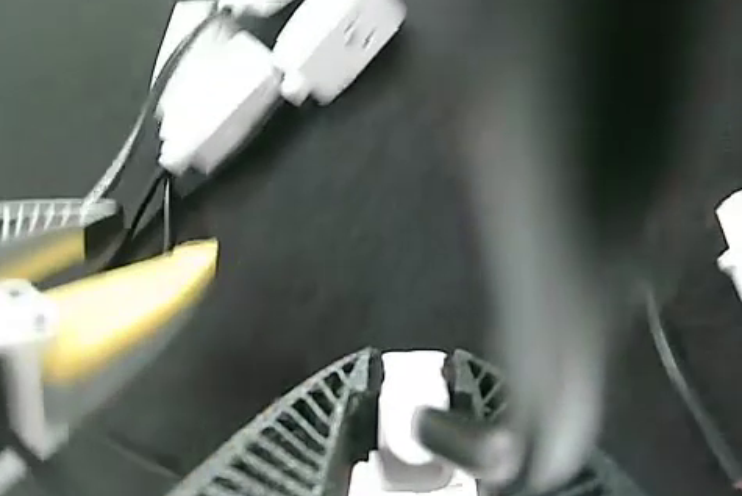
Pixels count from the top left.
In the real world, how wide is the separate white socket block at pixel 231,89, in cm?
3.1 cm

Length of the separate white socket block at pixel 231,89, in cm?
6.0 cm

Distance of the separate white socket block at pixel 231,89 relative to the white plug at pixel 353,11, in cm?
5.4 cm

